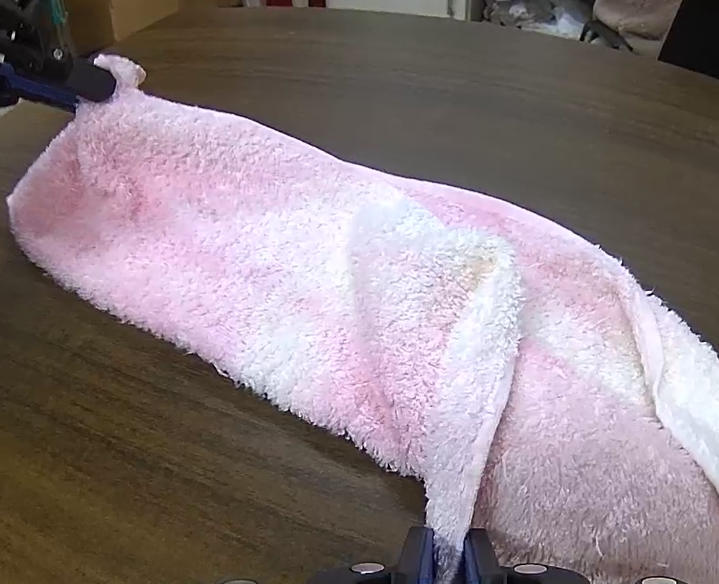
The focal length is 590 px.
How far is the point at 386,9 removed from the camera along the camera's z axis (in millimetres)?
1535

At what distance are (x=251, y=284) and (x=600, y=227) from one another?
172 mm

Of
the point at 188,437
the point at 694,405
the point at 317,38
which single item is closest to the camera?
the point at 694,405

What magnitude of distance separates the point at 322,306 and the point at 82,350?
0.114m

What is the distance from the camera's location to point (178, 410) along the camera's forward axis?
0.705 ft

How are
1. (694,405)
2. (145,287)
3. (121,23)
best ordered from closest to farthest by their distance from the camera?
(694,405) → (145,287) → (121,23)

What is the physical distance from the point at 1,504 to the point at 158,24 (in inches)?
24.36

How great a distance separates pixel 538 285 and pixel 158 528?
0.170 meters

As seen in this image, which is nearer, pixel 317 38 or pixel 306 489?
pixel 306 489

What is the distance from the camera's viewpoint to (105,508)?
0.185 m

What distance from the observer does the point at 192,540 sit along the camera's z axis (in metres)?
0.175

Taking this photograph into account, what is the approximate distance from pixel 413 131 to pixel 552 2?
134.6cm

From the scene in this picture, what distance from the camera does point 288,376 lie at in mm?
212

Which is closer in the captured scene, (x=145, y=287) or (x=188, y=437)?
(x=188, y=437)

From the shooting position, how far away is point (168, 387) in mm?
224

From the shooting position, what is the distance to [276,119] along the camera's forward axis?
0.389m

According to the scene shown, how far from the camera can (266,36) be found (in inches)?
21.27

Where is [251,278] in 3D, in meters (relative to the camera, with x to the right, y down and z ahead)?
(-0.044, -0.006, 0.240)

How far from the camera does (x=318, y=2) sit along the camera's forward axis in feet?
5.337

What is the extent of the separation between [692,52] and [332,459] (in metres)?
0.796

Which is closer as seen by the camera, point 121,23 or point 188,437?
point 188,437

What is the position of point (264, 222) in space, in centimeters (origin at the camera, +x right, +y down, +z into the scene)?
(-4.1, -3.0, 25.1)

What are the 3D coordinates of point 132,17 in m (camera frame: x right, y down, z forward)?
(-0.641, -0.776, 1.431)
